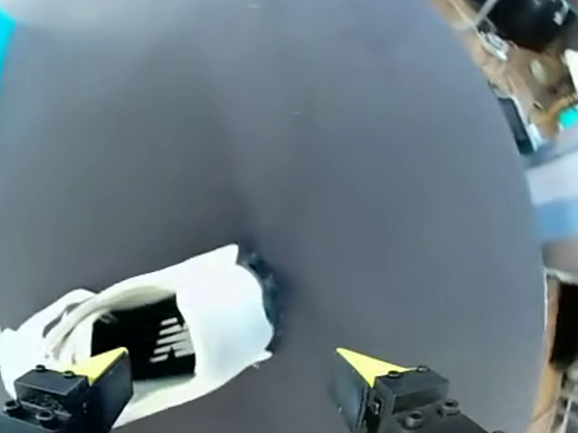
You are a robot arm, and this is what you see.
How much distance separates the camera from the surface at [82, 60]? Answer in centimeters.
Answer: 25.6 centimeters
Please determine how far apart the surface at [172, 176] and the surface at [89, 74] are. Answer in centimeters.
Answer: 18.3 centimeters
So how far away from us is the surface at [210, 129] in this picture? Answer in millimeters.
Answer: 244 millimeters
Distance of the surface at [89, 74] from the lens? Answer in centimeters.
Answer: 25.3 centimeters
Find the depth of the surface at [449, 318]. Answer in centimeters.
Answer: 22.7 centimeters
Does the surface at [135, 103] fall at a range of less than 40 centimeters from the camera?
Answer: Yes
